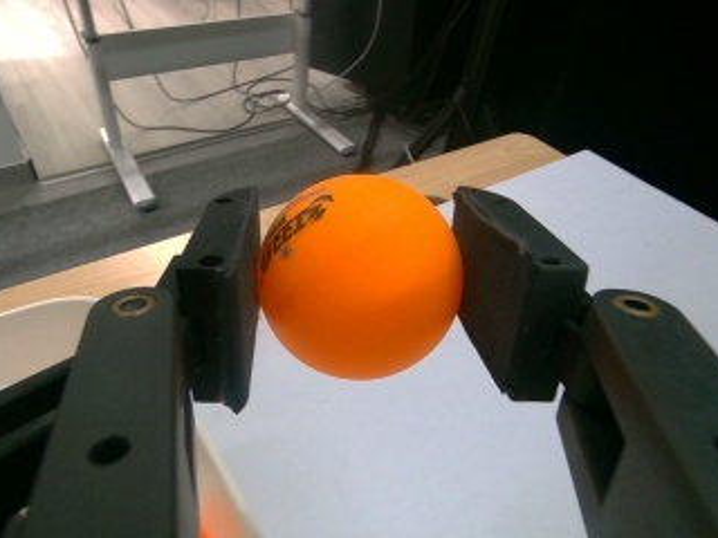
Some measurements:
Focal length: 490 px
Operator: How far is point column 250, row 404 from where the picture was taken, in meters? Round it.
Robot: 0.33 meters.
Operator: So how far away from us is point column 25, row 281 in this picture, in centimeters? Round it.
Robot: 124 centimeters.
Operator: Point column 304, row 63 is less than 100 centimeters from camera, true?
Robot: No.
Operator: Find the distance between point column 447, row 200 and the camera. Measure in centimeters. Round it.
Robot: 58 centimeters.
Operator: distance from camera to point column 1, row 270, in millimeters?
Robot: 1259 millimeters.
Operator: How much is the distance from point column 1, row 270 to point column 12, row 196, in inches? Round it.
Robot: 14 inches.
